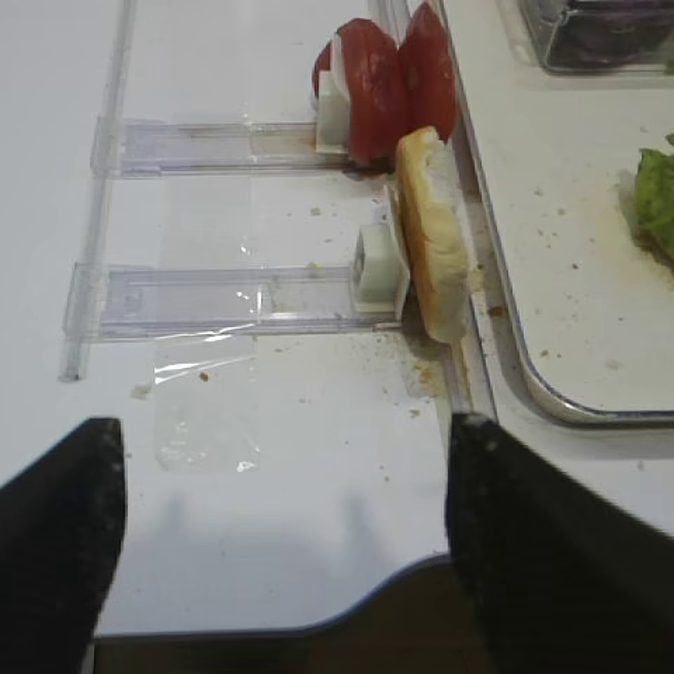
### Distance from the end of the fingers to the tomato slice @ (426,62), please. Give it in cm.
27.3 cm.

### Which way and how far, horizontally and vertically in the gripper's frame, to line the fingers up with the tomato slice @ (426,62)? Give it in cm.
7.2 cm to the right, 5.7 cm up.

